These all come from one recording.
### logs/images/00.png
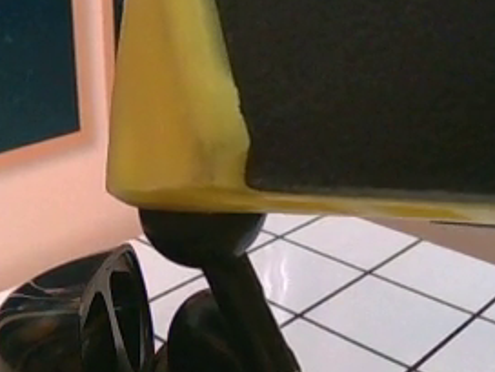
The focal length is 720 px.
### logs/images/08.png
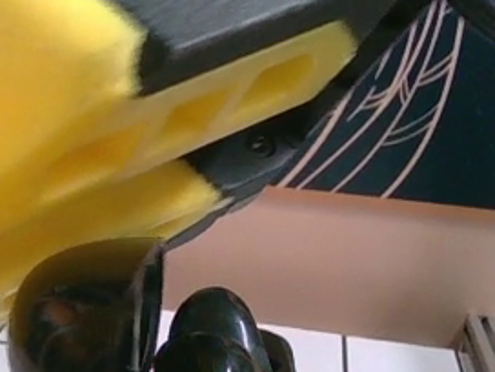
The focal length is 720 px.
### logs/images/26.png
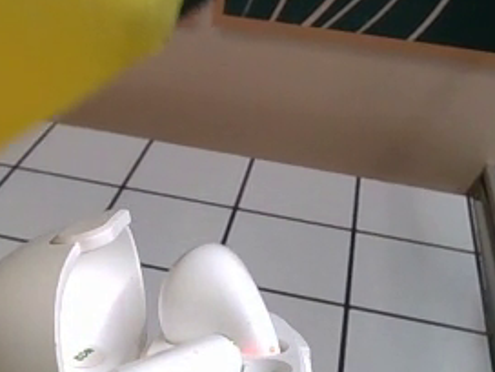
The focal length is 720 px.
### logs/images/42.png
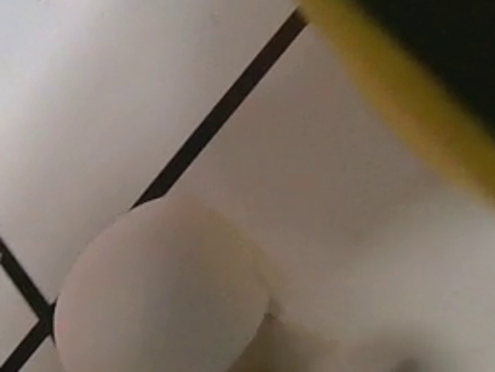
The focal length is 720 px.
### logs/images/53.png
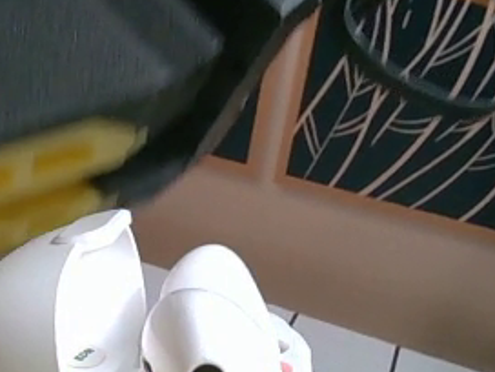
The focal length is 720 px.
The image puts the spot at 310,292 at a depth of 76.7 centimetres.
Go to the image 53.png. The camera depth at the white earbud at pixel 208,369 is 6.4 centimetres.
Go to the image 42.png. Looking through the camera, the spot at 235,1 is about 13.4 centimetres away.
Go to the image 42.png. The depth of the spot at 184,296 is 6.7 centimetres.
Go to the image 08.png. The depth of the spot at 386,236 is 70.1 centimetres.
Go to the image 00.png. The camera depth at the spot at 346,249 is 68.1 centimetres.
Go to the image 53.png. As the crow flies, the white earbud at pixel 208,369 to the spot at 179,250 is 73.9 centimetres.
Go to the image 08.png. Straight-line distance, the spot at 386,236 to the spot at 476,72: 16.9 centimetres.
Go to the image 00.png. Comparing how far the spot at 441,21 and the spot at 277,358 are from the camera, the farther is the spot at 277,358.
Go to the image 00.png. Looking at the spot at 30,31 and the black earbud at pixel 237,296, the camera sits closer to the black earbud at pixel 237,296.
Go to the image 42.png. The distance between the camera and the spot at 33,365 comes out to 13.3 centimetres.
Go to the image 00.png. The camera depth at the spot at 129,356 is 9.3 centimetres.
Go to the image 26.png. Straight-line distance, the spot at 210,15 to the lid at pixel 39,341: 65.9 centimetres.
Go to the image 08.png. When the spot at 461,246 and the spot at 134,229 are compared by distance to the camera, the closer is the spot at 134,229.
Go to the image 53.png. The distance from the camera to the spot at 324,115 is 71.4 centimetres.
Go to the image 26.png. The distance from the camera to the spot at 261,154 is 76.1 centimetres.
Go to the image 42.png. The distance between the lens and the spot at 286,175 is 12.0 centimetres.
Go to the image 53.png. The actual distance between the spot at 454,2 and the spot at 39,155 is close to 60.7 centimetres.
